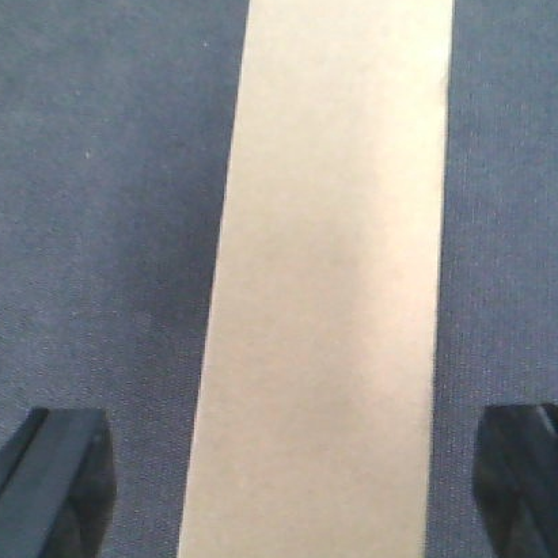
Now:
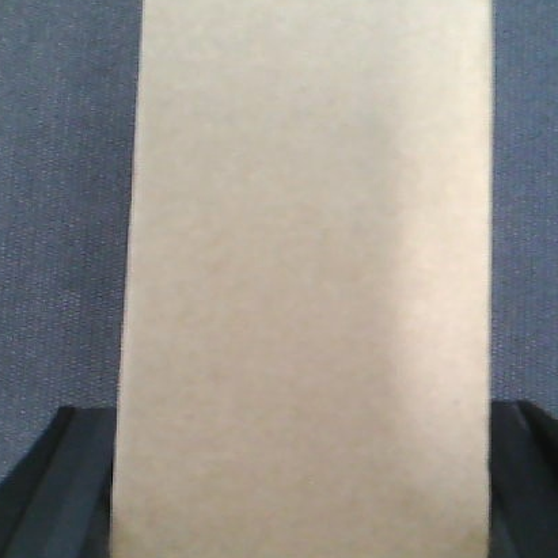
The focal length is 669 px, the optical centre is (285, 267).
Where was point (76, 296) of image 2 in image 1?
[148, 316]
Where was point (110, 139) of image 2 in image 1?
[182, 195]
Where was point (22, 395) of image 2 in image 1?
[100, 393]
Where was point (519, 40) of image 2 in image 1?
[506, 130]
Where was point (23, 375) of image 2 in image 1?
[102, 377]
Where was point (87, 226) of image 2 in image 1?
[160, 261]
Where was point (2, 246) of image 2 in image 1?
[92, 275]
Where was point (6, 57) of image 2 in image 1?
[105, 132]
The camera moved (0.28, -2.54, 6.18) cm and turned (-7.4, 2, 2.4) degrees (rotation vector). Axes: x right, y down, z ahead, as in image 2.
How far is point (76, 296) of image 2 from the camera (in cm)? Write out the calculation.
Same point in image 1: (148, 316)
Lens distortion: small
Without the rotation = (148, 316) rotated by (7.4, -2, -2.4) degrees = (124, 236)
Shift in y = 236 - 296 = -60 px
Pixels from centre = 236 - 267 = -31 px
Depth = (focal length * move down - pixels from centre * move ahead) / shift = (669 * (-2.54) - (-31) * 6.18) / (-60) = (-1699.26 - (-191.58)) / (-60) = -1507.68 / (-60) = 25.1 cm
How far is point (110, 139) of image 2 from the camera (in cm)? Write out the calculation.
Same point in image 1: (182, 195)
Lens distortion: small
Without the rotation = (182, 195) rotated by (7.4, -2, -2.4) degrees = (150, 110)
Shift in x = 150 - 110 = 40 px
Pixels from centre = 150 - 285 = -135 px
Depth = (focal length * move right - pixels from centre * move ahead) / shift = (669 * 0.28 - (-135) * 6.18) / 40 = (187.32 - (-834.3)) / 40 = 1021.62 / 40 = 25.5 cm
